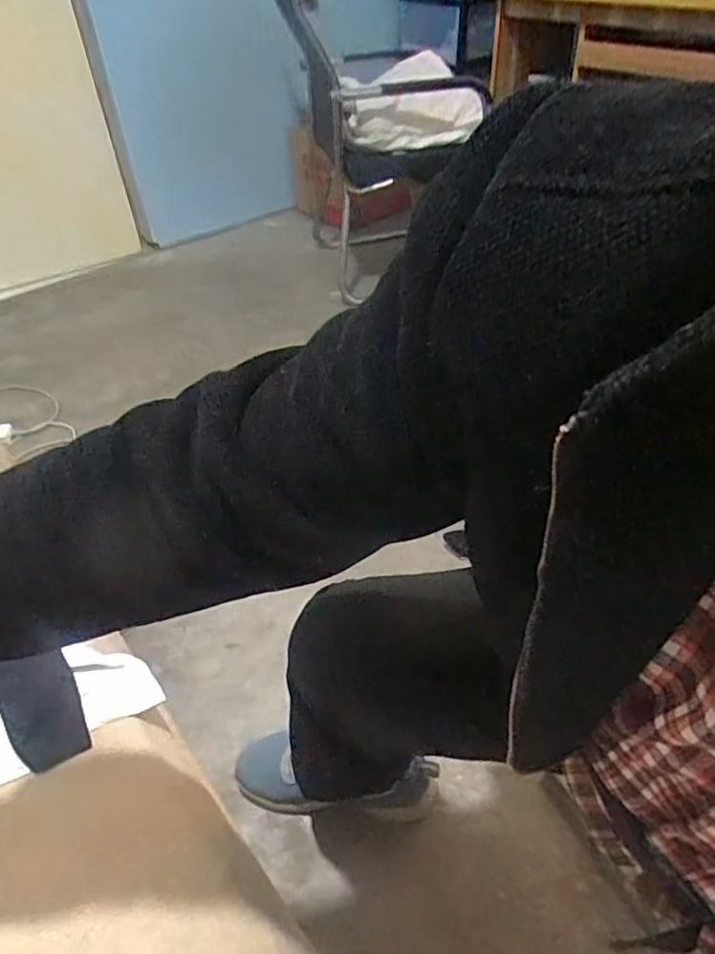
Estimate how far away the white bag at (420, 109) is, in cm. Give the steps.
Opposite edges: (344, 104), (482, 104)
Real span ~ 32.6 cm
Span in pixels = 482 - 344 = 138 px
Focal length ~ 610 px
Distance from the camera = focal length * real span / span in pixels = 610 * 32.6 / 138 = 144.1 cm
